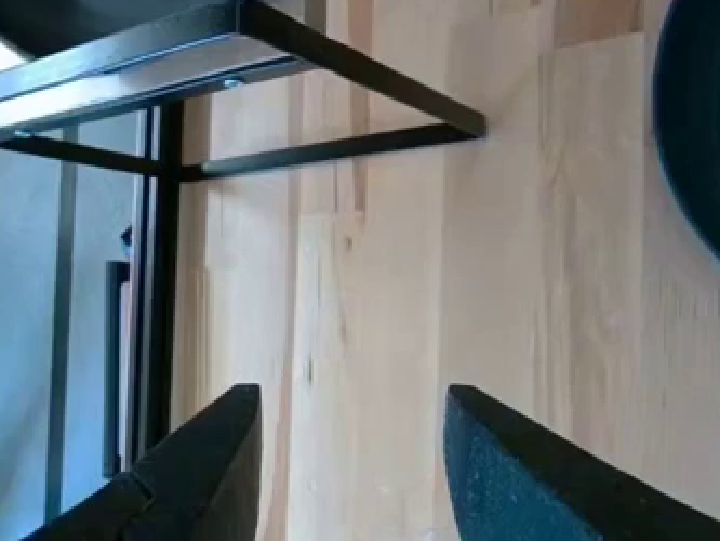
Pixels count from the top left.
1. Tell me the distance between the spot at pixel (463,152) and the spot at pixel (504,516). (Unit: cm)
It comes to 28.2 cm.
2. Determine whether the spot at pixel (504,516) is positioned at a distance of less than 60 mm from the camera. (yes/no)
No
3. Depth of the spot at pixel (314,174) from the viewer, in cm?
Close to 39.6 cm.
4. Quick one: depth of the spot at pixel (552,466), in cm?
The camera is 7.9 cm from the spot at pixel (552,466).
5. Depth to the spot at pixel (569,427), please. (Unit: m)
Somewhere near 0.312 m.
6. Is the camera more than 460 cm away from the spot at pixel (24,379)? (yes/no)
No
